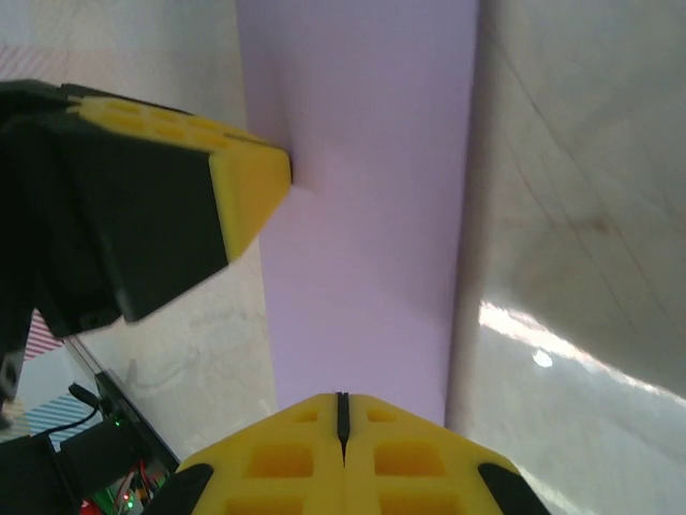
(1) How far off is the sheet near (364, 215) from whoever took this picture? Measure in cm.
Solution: 13
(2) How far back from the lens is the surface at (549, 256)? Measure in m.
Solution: 0.09
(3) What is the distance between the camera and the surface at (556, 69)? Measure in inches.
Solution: 3
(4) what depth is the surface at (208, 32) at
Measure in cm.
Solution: 16
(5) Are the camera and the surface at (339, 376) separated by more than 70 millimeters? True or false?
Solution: True
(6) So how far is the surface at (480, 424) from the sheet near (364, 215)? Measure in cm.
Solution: 7
